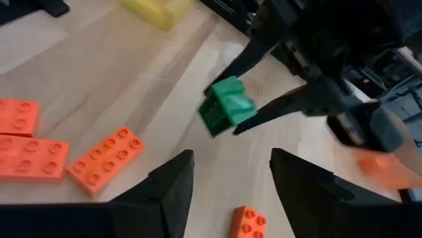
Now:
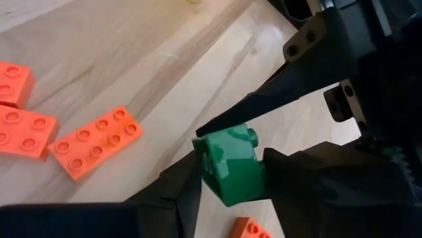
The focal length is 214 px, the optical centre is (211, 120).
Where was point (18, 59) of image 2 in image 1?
[22, 95]
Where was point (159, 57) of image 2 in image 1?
[146, 80]
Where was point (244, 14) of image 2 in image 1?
[210, 37]
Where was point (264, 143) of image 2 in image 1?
[245, 143]
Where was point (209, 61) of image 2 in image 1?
[188, 79]
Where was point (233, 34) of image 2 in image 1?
[204, 53]
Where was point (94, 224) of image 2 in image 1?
on the gripper
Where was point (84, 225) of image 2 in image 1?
on the gripper
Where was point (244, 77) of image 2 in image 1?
hidden
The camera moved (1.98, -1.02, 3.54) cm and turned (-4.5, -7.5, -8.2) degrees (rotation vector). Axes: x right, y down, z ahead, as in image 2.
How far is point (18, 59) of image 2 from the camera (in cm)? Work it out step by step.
In image 1: (22, 95)
Lens distortion: small
Without the rotation = (22, 95) rotated by (4.5, 7.5, 8.2) degrees = (70, 58)
Parallax in x = 70 − 18 = 52 px
Pixels from centre = 70 − 211 = -141 px
Depth = (focal length × move right − pixels from centre × move ahead) / parallax = (214 × 1.98 − (-141) × 3.54) / 52 = (423.72 − (-499.14)) / 52 = 922.86 / 52 = 17.7 cm
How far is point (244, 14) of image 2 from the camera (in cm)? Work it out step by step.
In image 1: (210, 37)
Lens distortion: small
Without the rotation = (210, 37) rotated by (4.5, 7.5, 8.2) degrees = (252, 19)
Parallax in x = 252 − 244 = 8 px, too small to triangulate
Depth by eye ≈ 34.3 cm
